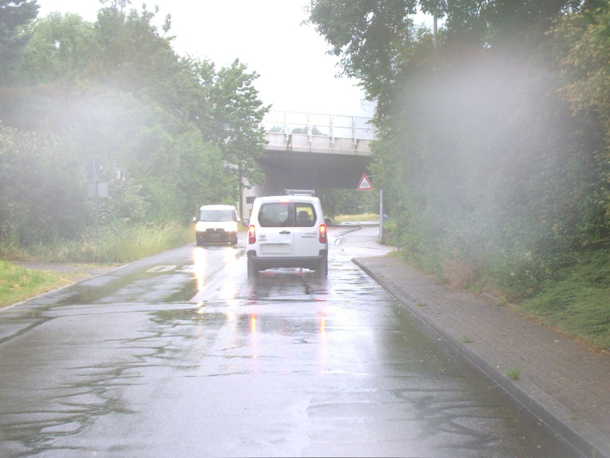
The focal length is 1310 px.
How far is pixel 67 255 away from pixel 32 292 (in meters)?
12.1

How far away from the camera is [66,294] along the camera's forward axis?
24.9m

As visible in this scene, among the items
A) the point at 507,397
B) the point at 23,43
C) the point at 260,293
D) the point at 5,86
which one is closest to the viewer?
the point at 507,397

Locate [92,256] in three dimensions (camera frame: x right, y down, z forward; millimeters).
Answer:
(-6082, 769, 37432)

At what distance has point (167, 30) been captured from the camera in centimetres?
7856

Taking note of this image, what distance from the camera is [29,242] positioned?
36490 millimetres

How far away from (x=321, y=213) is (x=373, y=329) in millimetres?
30709

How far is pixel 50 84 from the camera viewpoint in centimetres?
5123

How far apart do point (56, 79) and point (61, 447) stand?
41556mm

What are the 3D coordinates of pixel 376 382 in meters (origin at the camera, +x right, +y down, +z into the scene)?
(0.63, 1.35, 11.53)

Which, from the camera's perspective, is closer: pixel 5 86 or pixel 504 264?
pixel 504 264

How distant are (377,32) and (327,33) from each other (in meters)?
1.68

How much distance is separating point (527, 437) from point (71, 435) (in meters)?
3.13

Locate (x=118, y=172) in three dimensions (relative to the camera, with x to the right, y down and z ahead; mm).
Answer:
(-6506, -1962, 45604)

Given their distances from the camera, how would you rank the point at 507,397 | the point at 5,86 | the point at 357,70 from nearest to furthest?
the point at 507,397
the point at 357,70
the point at 5,86

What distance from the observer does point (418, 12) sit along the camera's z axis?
2392 centimetres

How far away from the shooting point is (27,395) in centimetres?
1129

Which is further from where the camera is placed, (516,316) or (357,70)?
(357,70)

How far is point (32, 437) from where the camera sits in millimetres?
8951

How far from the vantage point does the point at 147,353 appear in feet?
46.4

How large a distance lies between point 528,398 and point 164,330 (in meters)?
7.66

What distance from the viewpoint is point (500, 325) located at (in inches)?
615
